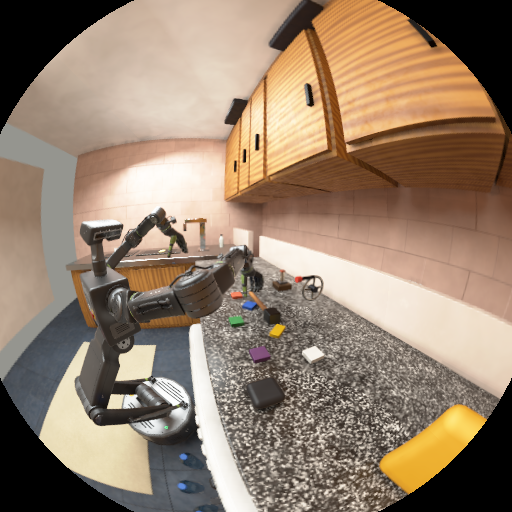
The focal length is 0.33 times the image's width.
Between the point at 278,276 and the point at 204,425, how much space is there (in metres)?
1.013

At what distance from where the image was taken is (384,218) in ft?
2.846

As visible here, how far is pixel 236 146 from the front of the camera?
167.9 cm

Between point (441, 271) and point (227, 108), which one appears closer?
point (441, 271)

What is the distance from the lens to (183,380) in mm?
1132

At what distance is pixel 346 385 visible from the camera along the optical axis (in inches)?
12.43

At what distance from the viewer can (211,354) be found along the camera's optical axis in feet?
1.499

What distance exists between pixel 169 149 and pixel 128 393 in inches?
113.86

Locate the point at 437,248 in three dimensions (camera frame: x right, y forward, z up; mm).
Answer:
(963, 536, 40)

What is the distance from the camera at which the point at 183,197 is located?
2273 mm

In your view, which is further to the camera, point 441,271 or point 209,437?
point 441,271

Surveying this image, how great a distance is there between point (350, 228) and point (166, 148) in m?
2.654

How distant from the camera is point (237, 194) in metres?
1.813

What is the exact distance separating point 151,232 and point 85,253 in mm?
1340

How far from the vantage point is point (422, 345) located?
336 millimetres

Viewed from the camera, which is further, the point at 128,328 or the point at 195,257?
the point at 195,257

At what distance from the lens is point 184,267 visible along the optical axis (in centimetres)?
177.6

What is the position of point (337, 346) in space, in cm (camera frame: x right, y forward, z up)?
(27.7, 47.9, -30.7)

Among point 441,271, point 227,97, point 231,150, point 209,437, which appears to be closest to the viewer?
point 209,437

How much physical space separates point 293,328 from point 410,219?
2.959 ft

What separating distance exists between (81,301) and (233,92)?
3.011 m

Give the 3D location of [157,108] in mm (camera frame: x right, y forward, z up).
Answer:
(-1081, 1148, 1618)

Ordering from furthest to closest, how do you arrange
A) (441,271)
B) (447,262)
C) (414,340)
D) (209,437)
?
(441,271), (447,262), (414,340), (209,437)
